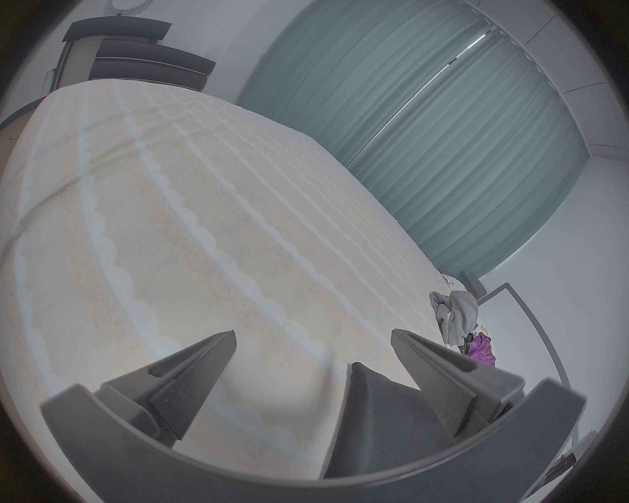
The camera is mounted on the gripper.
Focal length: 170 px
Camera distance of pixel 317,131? 135 centimetres
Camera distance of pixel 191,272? 11 centimetres
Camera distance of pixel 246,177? 23 centimetres
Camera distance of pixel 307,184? 37 centimetres
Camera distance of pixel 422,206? 128 centimetres
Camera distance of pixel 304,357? 13 centimetres
